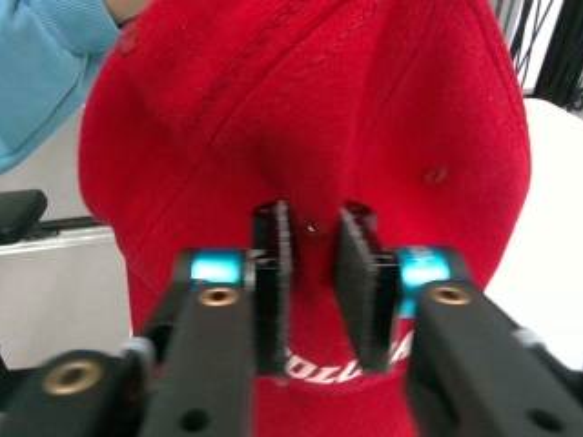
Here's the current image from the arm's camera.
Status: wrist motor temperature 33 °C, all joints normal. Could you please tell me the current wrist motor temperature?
33 °C
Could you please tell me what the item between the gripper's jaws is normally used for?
Wearing on the head
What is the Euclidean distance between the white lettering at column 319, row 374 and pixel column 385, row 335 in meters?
Approx. 0.055 m
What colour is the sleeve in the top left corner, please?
The sleeve is light blue.
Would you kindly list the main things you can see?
Red cap, black gripper jaws, light blue sleeve
